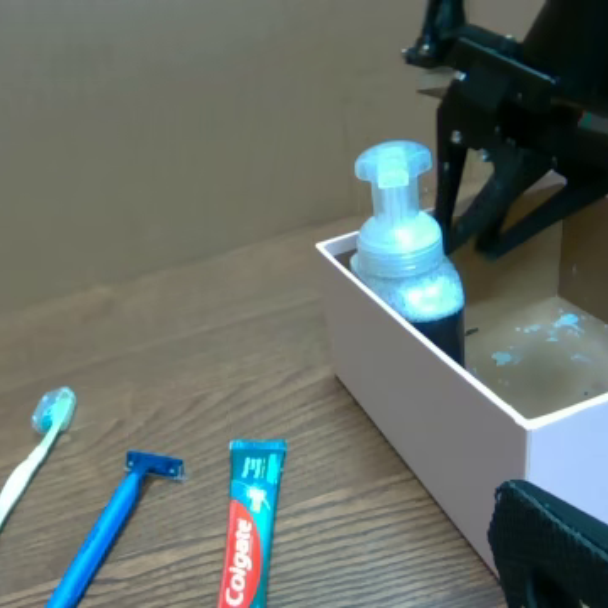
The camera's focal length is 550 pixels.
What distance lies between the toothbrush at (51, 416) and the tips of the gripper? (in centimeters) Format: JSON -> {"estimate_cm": 34.4}
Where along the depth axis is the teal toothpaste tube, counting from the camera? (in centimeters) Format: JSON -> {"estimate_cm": 33.1}
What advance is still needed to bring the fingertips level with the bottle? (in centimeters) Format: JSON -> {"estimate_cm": 18.5}
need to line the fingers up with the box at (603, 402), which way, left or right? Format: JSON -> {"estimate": "right"}
